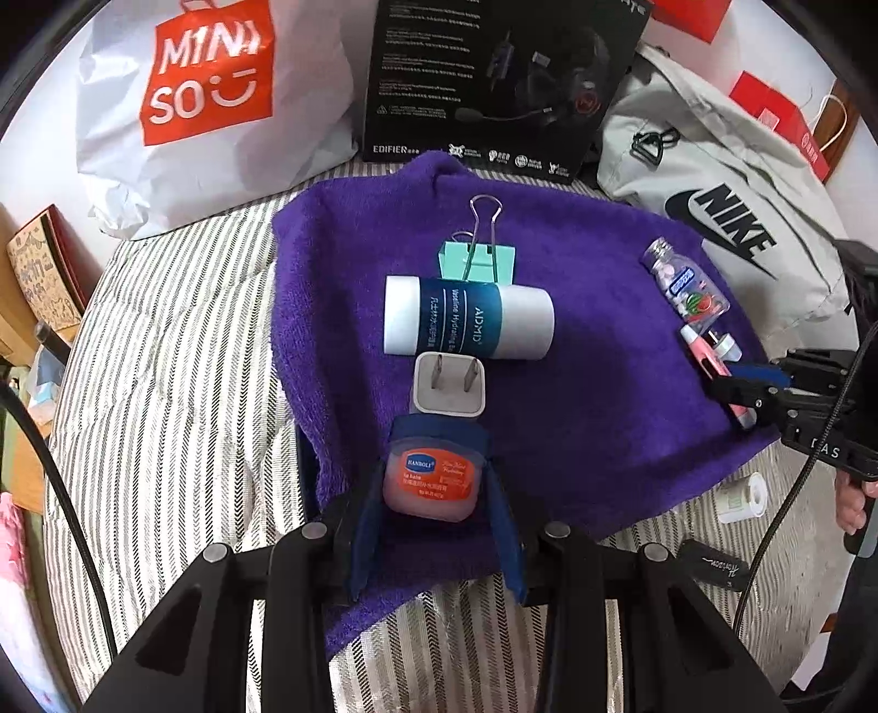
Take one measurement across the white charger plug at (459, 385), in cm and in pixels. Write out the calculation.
Actual size ~ 2.8 cm
Edge pixels: (413, 380), (485, 389)
Size in pixels = sqrt((485 - 413)**2 + (389 - 380)**2) = 73 px
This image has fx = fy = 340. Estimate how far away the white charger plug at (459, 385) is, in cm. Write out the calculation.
Distance = focal length * actual size / size in pixels = 340 * 2.8 / 73 = 13.0 cm
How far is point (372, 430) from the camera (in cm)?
14.1
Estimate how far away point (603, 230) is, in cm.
22.4
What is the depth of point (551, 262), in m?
0.21
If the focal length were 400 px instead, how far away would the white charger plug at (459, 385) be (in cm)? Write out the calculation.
Distance = focal length * actual size / size in pixels = 400 * 2.8 / 73 = 15.3 cm
